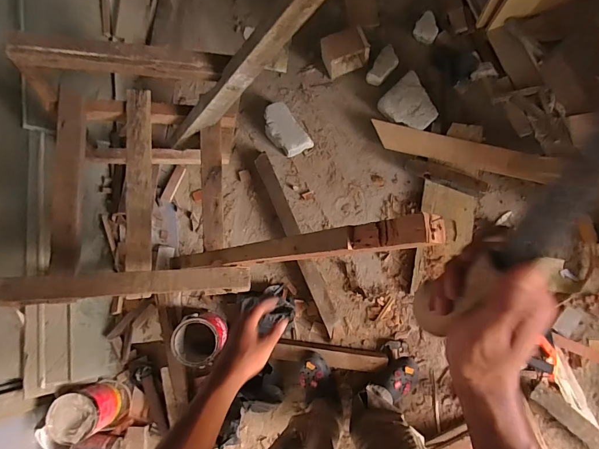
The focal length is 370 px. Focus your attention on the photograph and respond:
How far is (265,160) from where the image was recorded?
4.658 feet

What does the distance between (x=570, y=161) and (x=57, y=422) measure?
1891 millimetres

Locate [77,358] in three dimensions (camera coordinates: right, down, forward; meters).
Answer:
(-0.733, 0.448, 1.261)

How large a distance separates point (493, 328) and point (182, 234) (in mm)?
1314

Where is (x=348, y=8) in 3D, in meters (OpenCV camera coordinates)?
(0.210, -0.898, 1.541)

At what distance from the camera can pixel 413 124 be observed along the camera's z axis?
4.502 ft

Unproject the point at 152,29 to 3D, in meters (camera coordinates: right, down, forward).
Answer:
(-0.606, -0.815, 1.596)

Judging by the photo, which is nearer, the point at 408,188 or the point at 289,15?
the point at 289,15

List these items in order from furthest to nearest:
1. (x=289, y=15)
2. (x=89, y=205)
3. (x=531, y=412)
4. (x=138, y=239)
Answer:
(x=89, y=205) > (x=531, y=412) > (x=138, y=239) > (x=289, y=15)

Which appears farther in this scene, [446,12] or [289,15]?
[446,12]

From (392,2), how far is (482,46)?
1.346 ft

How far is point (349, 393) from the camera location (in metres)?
1.278

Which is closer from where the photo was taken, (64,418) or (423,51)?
(64,418)

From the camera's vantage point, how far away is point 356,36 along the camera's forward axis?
1.385 meters

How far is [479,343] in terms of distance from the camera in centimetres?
24.0

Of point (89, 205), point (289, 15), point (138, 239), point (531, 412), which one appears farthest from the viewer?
point (89, 205)

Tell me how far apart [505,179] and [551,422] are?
2.734 feet

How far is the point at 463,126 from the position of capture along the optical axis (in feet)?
4.469

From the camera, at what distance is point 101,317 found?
132.9 cm

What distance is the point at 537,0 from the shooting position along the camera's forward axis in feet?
4.328

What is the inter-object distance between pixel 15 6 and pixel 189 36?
1.896 feet

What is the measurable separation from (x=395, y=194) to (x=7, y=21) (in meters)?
1.490

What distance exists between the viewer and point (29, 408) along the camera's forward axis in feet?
4.041
